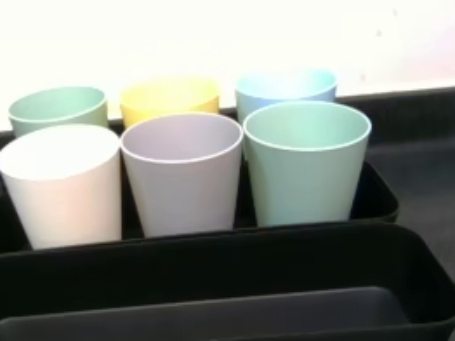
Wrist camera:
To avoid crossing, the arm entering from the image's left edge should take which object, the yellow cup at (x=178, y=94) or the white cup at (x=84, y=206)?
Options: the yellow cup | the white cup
the white cup
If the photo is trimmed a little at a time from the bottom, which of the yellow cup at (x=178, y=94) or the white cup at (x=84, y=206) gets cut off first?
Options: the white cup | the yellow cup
the white cup
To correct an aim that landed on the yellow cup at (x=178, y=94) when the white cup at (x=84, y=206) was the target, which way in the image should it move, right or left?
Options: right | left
left
